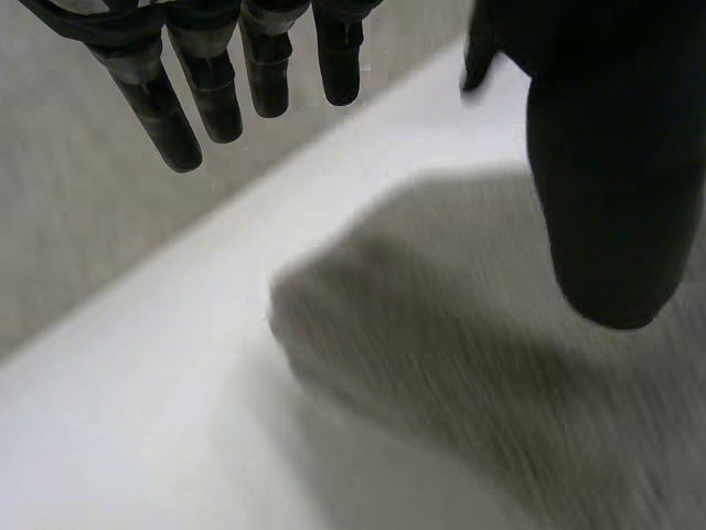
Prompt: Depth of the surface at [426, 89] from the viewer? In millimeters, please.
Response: 650 mm

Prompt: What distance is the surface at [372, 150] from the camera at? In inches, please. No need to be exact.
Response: 21 in

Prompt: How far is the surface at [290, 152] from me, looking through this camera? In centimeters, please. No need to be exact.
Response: 72 cm

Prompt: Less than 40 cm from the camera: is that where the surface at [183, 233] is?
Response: No

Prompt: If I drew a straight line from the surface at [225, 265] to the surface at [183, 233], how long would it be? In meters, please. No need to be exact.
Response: 0.22 m

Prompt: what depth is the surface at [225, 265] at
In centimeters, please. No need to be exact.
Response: 46 cm

